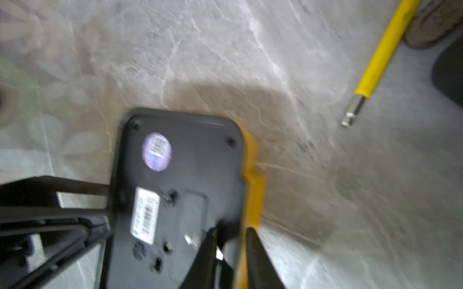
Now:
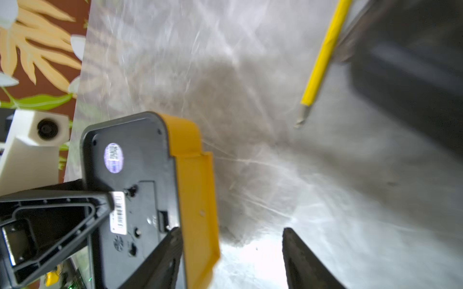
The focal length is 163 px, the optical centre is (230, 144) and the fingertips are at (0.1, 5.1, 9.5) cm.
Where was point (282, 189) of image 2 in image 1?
[314, 206]
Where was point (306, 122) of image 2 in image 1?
[357, 120]
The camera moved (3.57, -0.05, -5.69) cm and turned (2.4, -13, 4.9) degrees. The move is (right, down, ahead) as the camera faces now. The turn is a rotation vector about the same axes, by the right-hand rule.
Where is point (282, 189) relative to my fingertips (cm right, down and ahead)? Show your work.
In image 1: (314, 206)
Lens distortion: small
Corrected for the turn = (314, 206) rotated by (-2.4, 13, -4.9) degrees = (377, 215)
Disparity in x = 377 − 282 = 95 px
Pixels from centre = 377 − 230 = 147 px
Depth = (focal length × move right − pixels from centre × move ahead) / disparity = (163 × 3.57 − 147 × (-5.69)) / 95 = (581.91 − (-836.43)) / 95 = 1418.34 / 95 = 14.9 cm
Right of the camera ≈ 4.8 cm
Down from the camera ≈ 3.9 cm
From the fingertips = (right, down, depth) − fingertips = (4.8, 3.9, 14.9) − (0.1, 5.1, 9.5) = (4.7, -1.2, 5.4) cm
Would closing now pinch that exact spot? no
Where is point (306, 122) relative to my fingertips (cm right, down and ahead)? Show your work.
In image 1: (357, 120)
Lens distortion: small
Corrected for the turn = (357, 120) rotated by (-2.4, 13, -4.9) degrees = (426, 107)
Disparity in x = 426 − 306 = 120 px
Pixels from centre = 426 − 230 = 196 px
Depth = (focal length × move right − pixels from centre × move ahead) / disparity = (163 × 3.57 − 196 × (-5.69)) / 120 = (581.91 − (-1115.24)) / 120 = 1697.15 / 120 = 14.1 cm
Right of the camera = (x − centre x) × depth / focal length = (306 − 230) × 14.1 / 163 = 6.6 cm
Down from the camera = (y − centre y) × depth / focal length = (122 − 144) × 14.1 / 163 = -1.9 cm
From the fingertips = (right, down, depth) − fingertips = (6.6, -1.9, 14.1) − (0.1, 5.1, 9.5) = (6.5, -7.0, 4.6) cm
Would closing now pinch that exact spot? no
